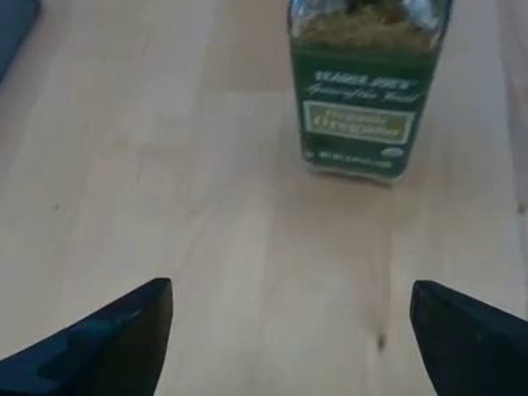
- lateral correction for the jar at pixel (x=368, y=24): right
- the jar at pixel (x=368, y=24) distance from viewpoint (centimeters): 11.6
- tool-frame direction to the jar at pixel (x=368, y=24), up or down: up
